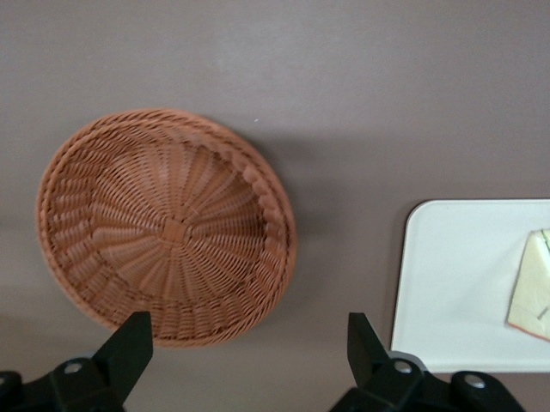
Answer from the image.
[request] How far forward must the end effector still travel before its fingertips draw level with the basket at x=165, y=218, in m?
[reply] 0.253 meters.
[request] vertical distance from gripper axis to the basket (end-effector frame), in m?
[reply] Up 0.001 meters.
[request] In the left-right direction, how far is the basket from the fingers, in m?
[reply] Left 0.125 meters.
